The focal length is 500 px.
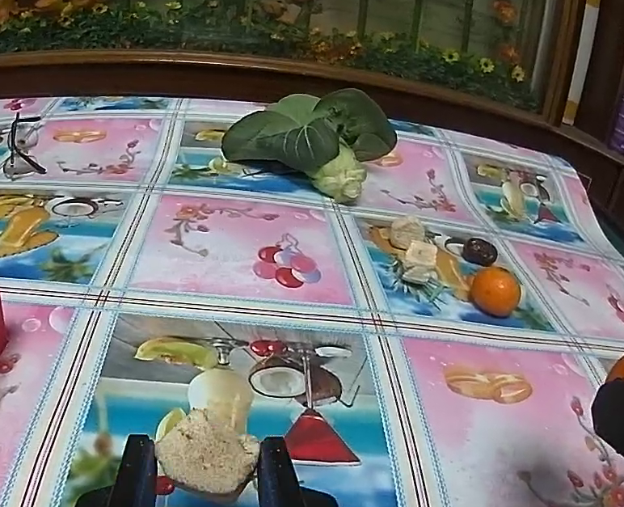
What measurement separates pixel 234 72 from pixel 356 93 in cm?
80.6

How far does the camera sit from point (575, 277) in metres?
0.370

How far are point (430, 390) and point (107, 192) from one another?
258 millimetres

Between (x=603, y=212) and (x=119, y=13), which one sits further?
(x=119, y=13)

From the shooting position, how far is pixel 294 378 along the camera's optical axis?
209 millimetres

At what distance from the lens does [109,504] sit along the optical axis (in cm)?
7.7

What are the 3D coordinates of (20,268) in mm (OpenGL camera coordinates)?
(-157, -5, -239)

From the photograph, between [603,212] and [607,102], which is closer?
[603,212]

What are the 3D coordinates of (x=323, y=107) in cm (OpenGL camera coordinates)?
(1.3, 11.9, -39.8)

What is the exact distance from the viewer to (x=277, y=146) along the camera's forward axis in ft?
1.281

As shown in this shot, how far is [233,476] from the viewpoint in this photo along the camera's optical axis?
0.115m

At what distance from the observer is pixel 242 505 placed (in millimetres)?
150

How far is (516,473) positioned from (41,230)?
29.4cm

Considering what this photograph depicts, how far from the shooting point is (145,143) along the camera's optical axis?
42.7 centimetres

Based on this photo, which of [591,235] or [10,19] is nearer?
[591,235]

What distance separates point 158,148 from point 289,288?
22.7cm

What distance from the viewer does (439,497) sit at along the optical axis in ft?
0.551

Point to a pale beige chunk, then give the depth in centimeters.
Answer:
(207,458), 11.7 centimeters
